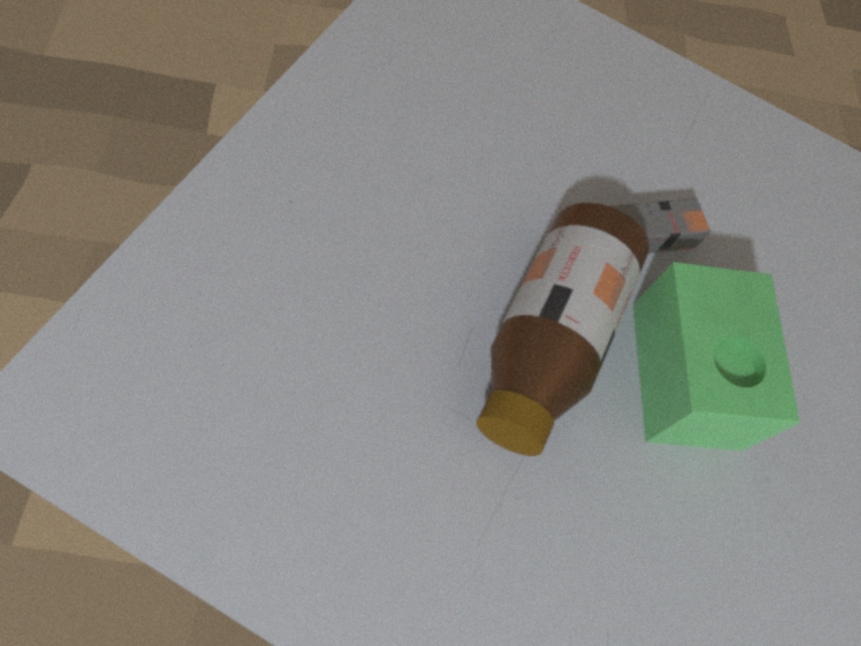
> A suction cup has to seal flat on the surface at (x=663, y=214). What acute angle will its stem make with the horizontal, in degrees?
90
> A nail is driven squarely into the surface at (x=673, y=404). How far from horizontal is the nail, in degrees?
0
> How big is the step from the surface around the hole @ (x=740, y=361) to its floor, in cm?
0.8
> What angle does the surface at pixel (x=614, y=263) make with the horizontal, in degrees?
18
